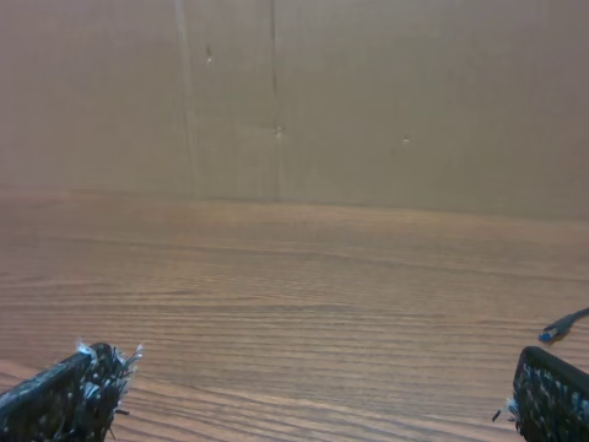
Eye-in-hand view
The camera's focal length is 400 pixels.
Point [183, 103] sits 24.8 in from the camera.
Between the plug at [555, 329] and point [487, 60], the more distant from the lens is point [487, 60].
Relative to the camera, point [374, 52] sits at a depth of 21.1 in.
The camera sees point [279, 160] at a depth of 24.8 in.
